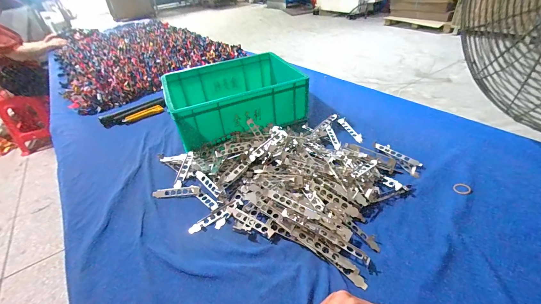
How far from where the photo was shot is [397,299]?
0.393 m

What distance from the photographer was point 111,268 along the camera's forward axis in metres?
0.480

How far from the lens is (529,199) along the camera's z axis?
51.7 cm

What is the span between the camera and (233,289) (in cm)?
42.4

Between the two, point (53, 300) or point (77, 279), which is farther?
point (53, 300)

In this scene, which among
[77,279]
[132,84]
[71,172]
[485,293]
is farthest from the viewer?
[132,84]

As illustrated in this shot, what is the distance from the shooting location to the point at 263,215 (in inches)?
20.98

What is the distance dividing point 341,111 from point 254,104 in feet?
1.040

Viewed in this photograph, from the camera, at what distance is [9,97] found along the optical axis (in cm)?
201.2

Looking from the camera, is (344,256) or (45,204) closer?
(344,256)

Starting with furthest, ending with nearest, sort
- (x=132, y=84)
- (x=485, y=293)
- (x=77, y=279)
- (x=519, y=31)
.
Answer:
(x=132, y=84) → (x=519, y=31) → (x=77, y=279) → (x=485, y=293)

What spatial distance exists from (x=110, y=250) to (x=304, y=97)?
62.4cm

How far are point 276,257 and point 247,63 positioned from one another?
72.3cm

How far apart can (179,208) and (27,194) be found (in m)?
2.070

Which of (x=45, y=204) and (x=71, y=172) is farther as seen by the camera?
(x=45, y=204)

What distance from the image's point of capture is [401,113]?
2.871 feet

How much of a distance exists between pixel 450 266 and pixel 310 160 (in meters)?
0.320

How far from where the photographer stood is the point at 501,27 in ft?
1.880

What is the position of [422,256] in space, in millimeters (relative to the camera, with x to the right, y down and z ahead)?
(259, 178, 437)

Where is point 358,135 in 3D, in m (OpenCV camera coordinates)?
(0.252, -0.047, 0.734)

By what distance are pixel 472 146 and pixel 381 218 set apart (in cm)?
38.9

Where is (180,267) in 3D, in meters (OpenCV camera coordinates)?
(-0.164, 0.210, 0.466)

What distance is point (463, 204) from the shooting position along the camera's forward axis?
0.518 meters
